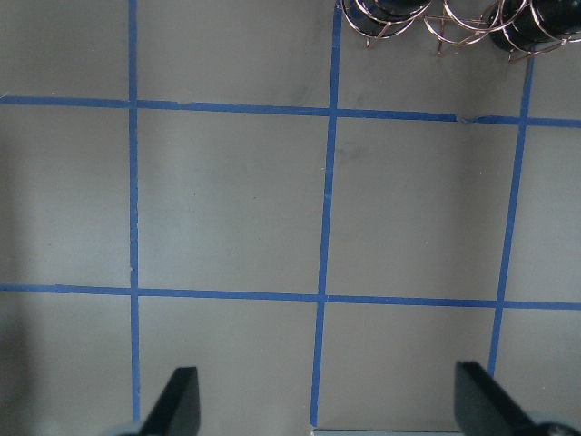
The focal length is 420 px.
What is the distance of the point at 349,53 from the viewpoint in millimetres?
504

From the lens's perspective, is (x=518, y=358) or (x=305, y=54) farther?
(x=518, y=358)

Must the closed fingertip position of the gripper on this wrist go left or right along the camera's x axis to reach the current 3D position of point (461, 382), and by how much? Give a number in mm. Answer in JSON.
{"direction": "right", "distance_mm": 44}

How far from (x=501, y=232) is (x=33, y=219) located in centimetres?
59.9

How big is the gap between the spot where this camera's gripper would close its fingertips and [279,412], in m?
0.47

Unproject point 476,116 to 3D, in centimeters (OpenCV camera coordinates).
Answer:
(22.3, -12.2, 51.8)

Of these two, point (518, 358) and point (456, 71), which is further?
point (518, 358)

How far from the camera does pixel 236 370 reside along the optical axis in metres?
0.57

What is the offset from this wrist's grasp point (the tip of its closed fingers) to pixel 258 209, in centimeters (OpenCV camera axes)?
(-5.9, -6.7, 37.3)

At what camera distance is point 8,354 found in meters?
0.56

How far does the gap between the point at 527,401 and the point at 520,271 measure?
0.19 meters

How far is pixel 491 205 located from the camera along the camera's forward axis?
0.54 metres

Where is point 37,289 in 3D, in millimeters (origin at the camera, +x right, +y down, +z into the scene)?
(-337, 97, 545)

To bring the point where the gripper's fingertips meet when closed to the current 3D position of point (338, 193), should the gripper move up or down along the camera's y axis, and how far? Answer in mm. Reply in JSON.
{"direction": "up", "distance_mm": 87}

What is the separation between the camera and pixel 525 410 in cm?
58.2

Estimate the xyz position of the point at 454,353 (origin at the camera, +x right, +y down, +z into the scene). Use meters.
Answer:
(0.214, 0.188, 0.567)

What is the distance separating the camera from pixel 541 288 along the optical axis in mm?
554

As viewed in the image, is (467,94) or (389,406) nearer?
(467,94)

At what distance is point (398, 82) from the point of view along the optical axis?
0.51 meters

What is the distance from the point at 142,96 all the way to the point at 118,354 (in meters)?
0.34

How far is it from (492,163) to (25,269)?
2.007 ft

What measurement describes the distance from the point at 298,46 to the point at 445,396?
501 mm

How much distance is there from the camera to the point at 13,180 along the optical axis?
52.2 centimetres

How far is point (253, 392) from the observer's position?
0.57 meters

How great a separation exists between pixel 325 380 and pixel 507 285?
27.4cm
